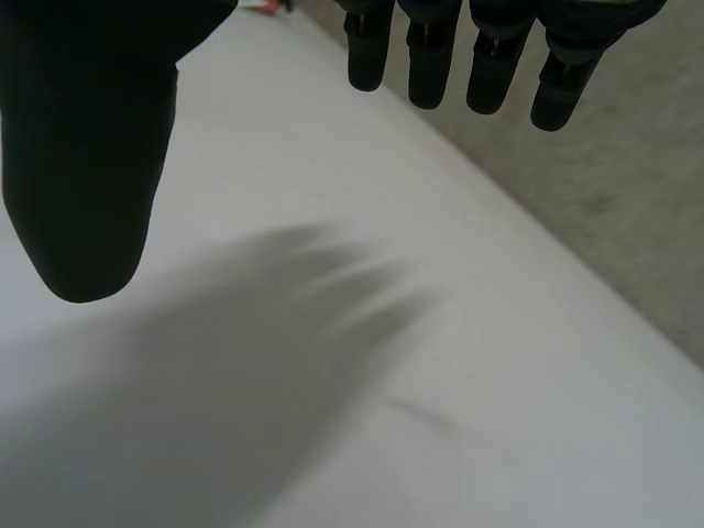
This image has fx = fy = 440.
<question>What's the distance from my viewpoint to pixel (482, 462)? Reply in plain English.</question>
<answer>The estimated depth of pixel (482, 462) from the camera is 19.4 centimetres.</answer>
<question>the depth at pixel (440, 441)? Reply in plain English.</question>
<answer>As far as I can tell, pixel (440, 441) is 19.0 centimetres from the camera.</answer>
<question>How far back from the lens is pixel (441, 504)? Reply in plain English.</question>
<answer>The estimated depth of pixel (441, 504) from the camera is 16.7 centimetres.</answer>
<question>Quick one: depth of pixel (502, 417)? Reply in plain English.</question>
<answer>From the lens, pixel (502, 417) is about 22.2 centimetres away.</answer>
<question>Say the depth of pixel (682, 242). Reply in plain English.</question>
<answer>Seen from the camera, pixel (682, 242) lies at a depth of 54.0 centimetres.</answer>
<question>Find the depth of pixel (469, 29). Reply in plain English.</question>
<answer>The range from the camera to pixel (469, 29) is 63.6 centimetres.</answer>
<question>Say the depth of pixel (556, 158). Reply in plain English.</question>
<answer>The depth at pixel (556, 158) is 60.5 centimetres.</answer>
